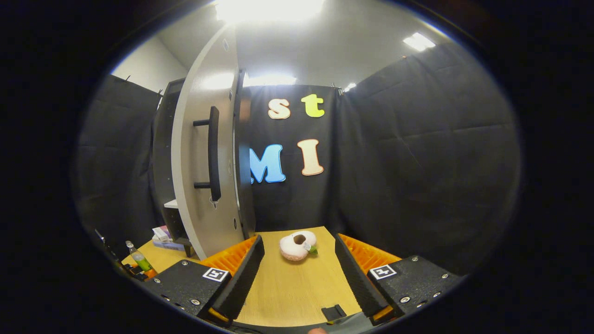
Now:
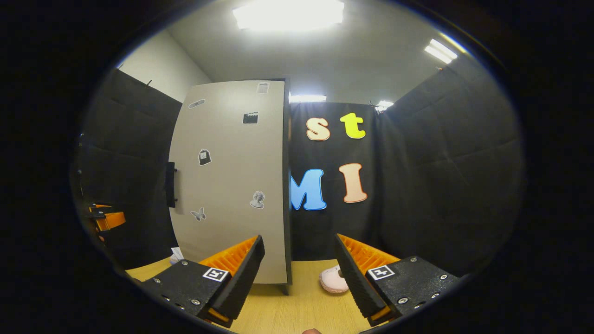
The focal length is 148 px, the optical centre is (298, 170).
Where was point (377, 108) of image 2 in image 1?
[339, 90]
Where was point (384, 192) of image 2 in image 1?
[340, 165]
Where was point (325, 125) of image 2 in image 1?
[286, 105]
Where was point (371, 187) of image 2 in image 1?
[327, 161]
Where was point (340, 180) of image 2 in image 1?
[298, 154]
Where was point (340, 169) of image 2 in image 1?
[299, 144]
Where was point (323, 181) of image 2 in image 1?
[282, 155]
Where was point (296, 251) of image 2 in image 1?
[258, 223]
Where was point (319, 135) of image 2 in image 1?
[279, 114]
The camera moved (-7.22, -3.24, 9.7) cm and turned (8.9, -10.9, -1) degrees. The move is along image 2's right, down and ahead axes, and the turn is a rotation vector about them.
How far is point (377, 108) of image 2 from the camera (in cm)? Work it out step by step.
Same point in image 1: (339, 90)
Lens distortion: too large to triangulate
Depth ≈ 100.6 cm
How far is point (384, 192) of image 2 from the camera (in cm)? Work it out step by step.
Same point in image 1: (340, 165)
Lens distortion: too large to triangulate
Depth ≈ 82.0 cm
